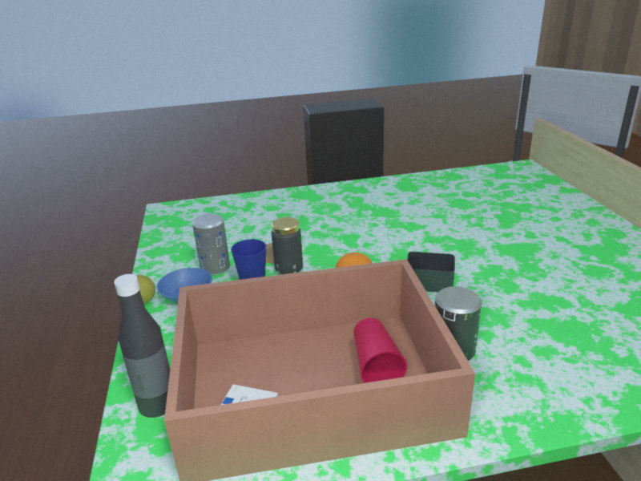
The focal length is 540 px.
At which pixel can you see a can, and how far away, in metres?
(461,316), 0.848 metres

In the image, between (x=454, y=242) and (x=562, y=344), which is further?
(x=454, y=242)

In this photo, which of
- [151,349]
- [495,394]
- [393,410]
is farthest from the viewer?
[495,394]

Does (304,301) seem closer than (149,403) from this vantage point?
No

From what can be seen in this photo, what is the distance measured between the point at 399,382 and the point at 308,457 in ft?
0.542

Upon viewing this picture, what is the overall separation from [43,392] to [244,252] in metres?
1.170

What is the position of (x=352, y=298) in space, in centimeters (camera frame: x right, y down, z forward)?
(5.7, 10.5, 97.4)

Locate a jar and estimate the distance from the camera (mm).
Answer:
[287, 245], 1119 mm

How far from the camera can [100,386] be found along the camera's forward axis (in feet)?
6.089

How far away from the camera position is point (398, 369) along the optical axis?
0.859m

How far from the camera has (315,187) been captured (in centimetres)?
157.4

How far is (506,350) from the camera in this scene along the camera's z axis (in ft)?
3.025

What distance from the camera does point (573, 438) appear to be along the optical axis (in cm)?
75.6

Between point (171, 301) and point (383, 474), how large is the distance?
1.867 feet

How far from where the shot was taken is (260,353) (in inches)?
36.91

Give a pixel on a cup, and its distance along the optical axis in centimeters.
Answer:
(249,263), 107.6 centimeters

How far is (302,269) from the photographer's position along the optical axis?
46.42 inches

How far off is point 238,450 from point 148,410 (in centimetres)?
19.1

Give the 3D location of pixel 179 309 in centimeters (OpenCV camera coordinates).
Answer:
(-22.6, 11.0, 86.4)

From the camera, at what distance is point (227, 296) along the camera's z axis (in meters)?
0.929
